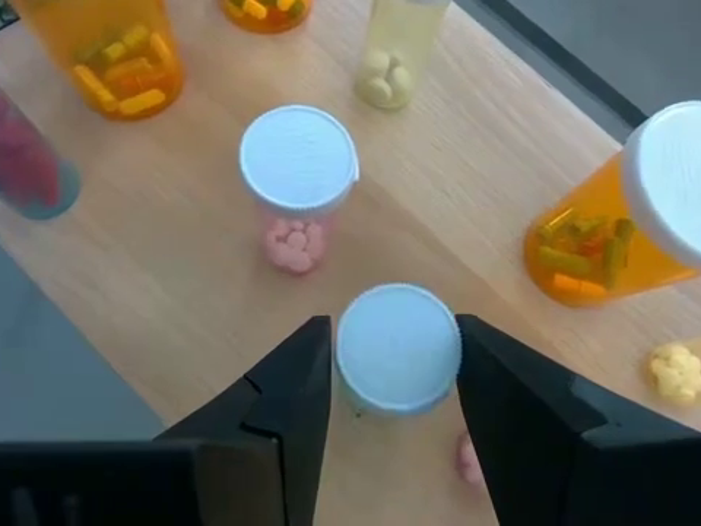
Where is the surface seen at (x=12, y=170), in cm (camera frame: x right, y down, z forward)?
(-9.3, -2.5, 13.0)

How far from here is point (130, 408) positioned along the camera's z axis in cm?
27.7

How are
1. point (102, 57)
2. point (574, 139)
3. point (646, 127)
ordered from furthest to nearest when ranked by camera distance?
point (574, 139) → point (102, 57) → point (646, 127)

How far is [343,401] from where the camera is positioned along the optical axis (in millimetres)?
153

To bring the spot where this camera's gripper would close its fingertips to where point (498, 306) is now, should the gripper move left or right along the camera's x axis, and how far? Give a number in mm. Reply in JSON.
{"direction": "right", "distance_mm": 41}

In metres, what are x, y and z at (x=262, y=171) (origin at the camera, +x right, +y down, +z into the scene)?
(-0.019, -0.020, 0.105)

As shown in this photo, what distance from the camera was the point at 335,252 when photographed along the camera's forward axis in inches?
6.55

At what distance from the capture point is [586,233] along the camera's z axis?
143 millimetres

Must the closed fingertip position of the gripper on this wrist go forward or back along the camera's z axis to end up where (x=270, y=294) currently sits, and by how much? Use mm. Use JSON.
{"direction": "forward", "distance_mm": 50}

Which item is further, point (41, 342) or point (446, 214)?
point (41, 342)

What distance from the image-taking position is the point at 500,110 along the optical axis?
192 millimetres

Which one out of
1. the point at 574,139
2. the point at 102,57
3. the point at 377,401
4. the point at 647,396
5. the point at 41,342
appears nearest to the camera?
the point at 377,401

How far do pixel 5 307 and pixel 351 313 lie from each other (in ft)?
0.910

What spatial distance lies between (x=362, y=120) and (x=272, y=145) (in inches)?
3.32

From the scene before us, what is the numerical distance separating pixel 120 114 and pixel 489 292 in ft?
0.473

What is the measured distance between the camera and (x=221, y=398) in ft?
0.224

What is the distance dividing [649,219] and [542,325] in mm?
65

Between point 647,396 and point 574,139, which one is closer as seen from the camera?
point 647,396

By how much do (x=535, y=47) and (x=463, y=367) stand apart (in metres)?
1.612

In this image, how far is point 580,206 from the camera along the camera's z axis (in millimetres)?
145

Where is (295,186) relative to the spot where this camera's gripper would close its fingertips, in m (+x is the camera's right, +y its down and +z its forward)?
(-0.024, -0.035, -0.005)

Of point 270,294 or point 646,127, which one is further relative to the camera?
point 270,294

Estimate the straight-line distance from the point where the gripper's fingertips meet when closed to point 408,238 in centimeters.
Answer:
6.8

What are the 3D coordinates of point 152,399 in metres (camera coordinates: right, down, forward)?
(-0.061, 0.042, 0.146)

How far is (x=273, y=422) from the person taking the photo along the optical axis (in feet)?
0.199

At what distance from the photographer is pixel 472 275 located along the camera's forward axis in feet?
0.558

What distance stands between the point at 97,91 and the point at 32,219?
0.156 feet
